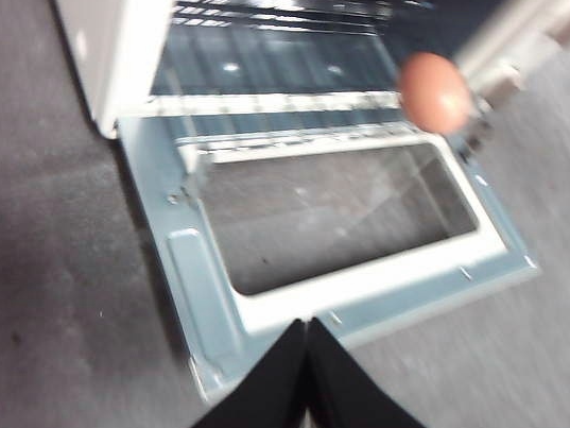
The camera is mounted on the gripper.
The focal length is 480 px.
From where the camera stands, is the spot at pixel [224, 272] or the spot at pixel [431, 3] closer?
the spot at pixel [224, 272]
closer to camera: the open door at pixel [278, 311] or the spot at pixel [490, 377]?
the open door at pixel [278, 311]
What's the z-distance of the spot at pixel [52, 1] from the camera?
36 centimetres
